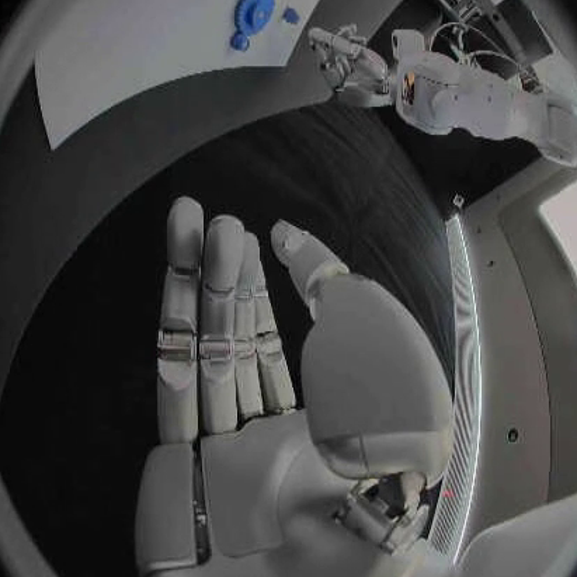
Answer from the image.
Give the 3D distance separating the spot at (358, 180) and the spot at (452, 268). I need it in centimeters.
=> 166.5
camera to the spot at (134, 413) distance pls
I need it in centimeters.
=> 31.2
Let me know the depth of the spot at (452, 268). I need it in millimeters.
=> 1747
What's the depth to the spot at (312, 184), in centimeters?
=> 89.3
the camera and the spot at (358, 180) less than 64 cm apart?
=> no
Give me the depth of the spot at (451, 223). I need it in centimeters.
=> 203.2
